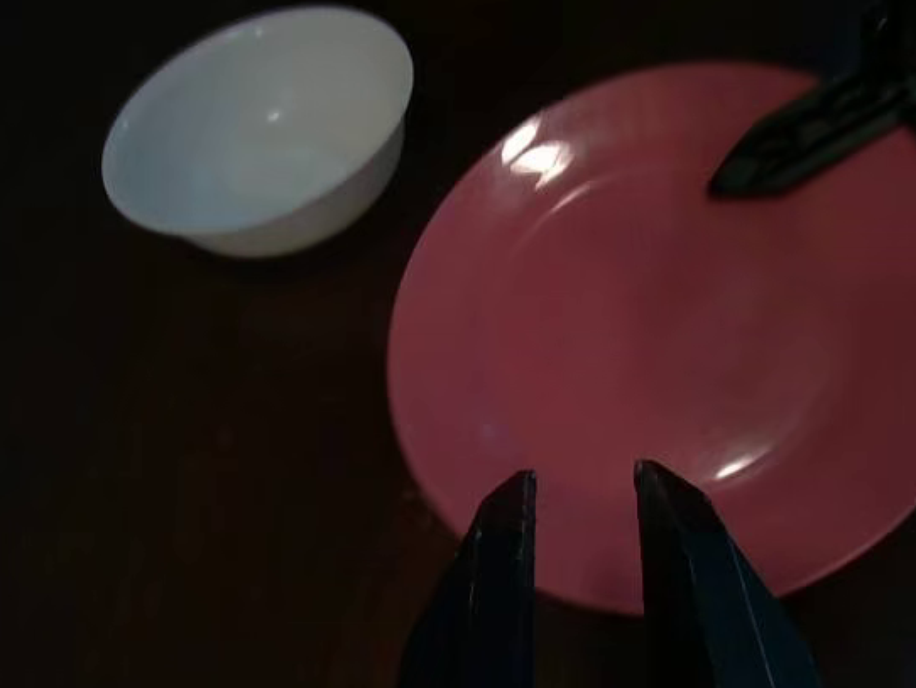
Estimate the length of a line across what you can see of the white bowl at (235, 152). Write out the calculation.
Physical size ≈ 15.1 cm
Edge pixels: (120, 210), (412, 64)
Size in the image = √((412 − 120)² + (210 − 64)²) = 326 px
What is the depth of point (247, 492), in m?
0.28
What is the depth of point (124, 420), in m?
0.32
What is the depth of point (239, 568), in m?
0.27
